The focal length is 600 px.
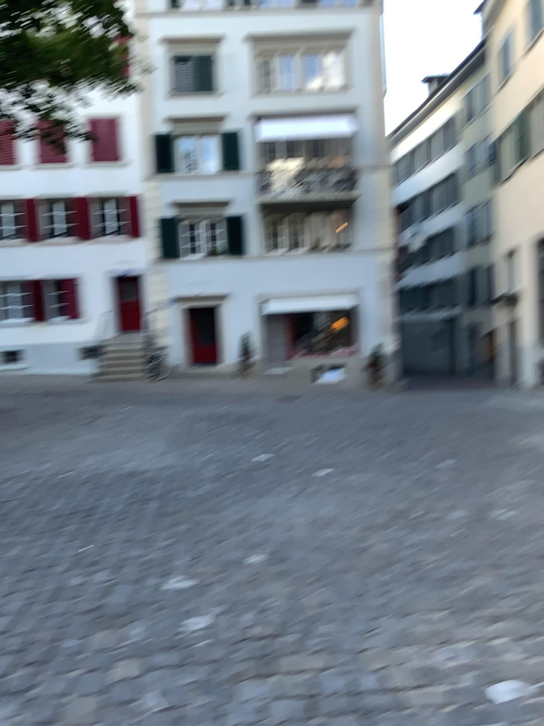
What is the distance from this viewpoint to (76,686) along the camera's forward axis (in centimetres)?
227

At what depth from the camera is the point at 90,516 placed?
13.8 ft

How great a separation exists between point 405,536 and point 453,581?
0.72 metres

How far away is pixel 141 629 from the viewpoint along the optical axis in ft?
8.69

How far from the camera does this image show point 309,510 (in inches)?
171

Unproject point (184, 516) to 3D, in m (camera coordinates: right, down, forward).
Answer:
(-0.60, 1.12, 4.19)

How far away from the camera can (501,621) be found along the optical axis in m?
2.66

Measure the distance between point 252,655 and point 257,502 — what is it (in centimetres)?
211

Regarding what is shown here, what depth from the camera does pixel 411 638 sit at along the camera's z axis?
8.30ft

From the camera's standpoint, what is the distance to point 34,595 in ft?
9.88

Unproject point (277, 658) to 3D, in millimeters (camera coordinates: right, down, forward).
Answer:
(28, 1204, 2387)

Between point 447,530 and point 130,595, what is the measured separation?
2.04m

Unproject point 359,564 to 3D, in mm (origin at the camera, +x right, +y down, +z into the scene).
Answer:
(496, 1164, 3340)

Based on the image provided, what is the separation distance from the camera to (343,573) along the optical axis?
323 cm

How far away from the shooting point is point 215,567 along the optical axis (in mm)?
3312
